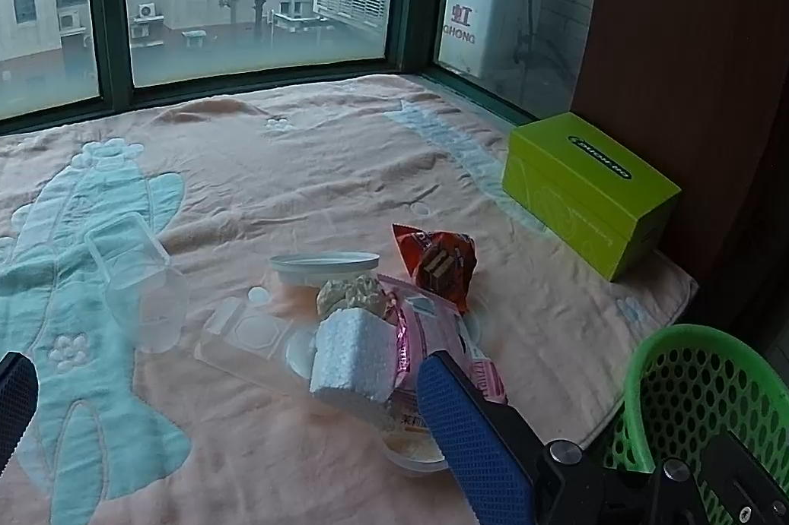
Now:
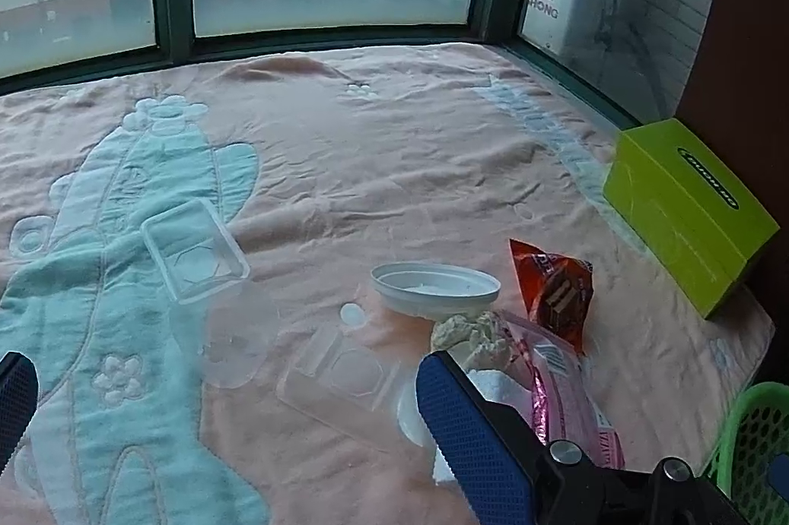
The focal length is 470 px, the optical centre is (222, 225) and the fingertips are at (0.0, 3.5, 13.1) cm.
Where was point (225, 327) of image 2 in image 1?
[153, 310]
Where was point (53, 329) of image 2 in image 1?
[17, 319]
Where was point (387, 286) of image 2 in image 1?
[279, 264]
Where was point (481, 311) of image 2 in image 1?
[357, 274]
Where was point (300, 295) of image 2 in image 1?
[215, 283]
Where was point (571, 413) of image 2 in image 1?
[435, 341]
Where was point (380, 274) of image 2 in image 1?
[277, 259]
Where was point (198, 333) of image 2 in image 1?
[133, 315]
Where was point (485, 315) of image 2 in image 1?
[360, 277]
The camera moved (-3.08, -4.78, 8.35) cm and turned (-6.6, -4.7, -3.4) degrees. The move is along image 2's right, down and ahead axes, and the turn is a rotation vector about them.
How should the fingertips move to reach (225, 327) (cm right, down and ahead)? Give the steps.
Match in image 1: (153, 310)
Lens distortion: small
Without the rotation = (153, 310) rotated by (6.6, 4.7, 3.4) degrees = (189, 251)
Disparity in y = 251 - 327 = -76 px
Pixels from centre = 251 - 225 = 26 px
Depth = (focal length × move down - pixels from centre × move ahead) / disparity = (470 × (-4.78) - 26 × 8.35) / (-76) = (-2246.6 - 217.1) / (-76) = -2463.7 / (-76) = 32.4 cm
Right of the camera = (x - centre x) × depth / focal length = (225 - 222) × 32.4 / 470 = 0.2 cm
Down from the camera = (y - centre y) × depth / focal length = (327 - 225) × 32.4 / 470 = 7.0 cm
From the fingertips = (right, down, depth) - fingertips = (0.2, 7.0, 32.4) - (0.0, 3.5, 13.1) = (0.2, 3.5, 19.3) cm
Is that point where the fingertips would close? no
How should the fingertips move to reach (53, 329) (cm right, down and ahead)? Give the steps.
Match in image 1: (17, 319)
Lens distortion: large, but it has little effect on this depth
Without the rotation = (17, 319) rotated by (6.6, 4.7, 3.4) degrees = (61, 251)
Disparity in y = 251 - 329 = -78 px
Pixels from centre = 251 - 225 = 26 px
Depth = (focal length × move down - pixels from centre × move ahead) / disparity = (470 × (-4.78) - 26 × 8.35) / (-78) = (-2246.6 - 217.1) / (-78) = -2463.7 / (-78) = 31.6 cm
Right of the camera ≈ -12.2 cm
Down from the camera ≈ 7.5 cm
From the fingertips = (right, down, depth) - fingertips = (-12.2, 7.5, 31.6) - (0.0, 3.5, 13.1) = (-12.2, 4.0, 18.5) cm
Is that point where the fingertips would close? no
